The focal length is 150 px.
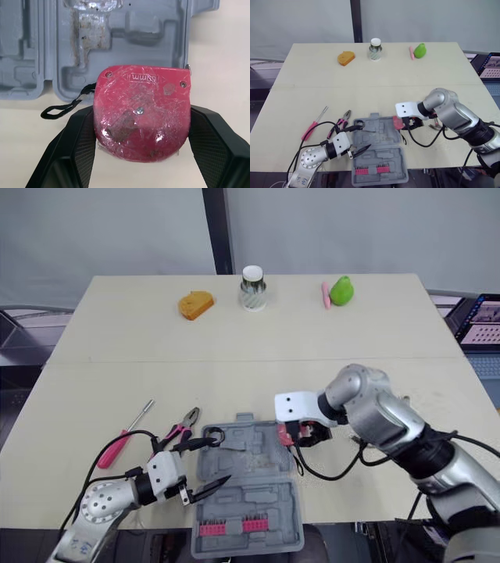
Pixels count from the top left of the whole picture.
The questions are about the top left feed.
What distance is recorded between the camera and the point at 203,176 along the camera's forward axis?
7.7 cm

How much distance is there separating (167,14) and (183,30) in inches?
0.85

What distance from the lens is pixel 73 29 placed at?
0.141 m

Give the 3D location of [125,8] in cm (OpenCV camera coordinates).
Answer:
(-0.1, -7.8, 14.0)

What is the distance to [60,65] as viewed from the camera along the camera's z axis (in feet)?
0.472

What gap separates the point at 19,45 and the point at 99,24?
0.077 meters

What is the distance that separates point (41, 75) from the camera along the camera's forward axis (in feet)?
0.463

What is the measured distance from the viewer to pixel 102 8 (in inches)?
5.60

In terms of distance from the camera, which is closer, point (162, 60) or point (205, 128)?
point (205, 128)

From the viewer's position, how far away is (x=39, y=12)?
136mm

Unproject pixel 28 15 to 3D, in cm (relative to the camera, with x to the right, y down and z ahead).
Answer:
(-9.0, -7.1, 13.9)

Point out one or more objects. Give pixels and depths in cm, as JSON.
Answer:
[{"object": "red tape measure", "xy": [142, 109], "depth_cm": 8.5}]

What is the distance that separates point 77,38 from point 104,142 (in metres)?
0.104

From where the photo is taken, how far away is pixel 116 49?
0.145 m

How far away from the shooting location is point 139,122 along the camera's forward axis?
3.29 inches

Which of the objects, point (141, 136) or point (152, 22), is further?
point (152, 22)

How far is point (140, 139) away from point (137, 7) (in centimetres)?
11.8

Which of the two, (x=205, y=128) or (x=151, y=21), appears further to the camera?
(x=151, y=21)
